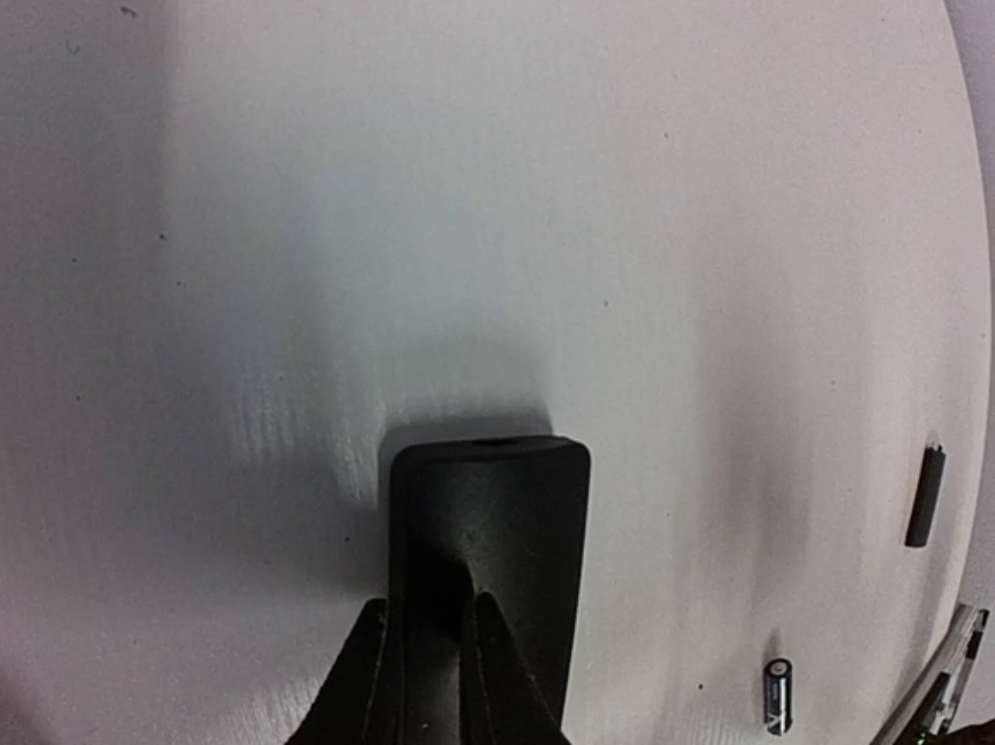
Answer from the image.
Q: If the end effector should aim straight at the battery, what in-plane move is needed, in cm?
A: 13.2 right, then 10.3 down
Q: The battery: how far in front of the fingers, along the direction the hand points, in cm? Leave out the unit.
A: 3.3
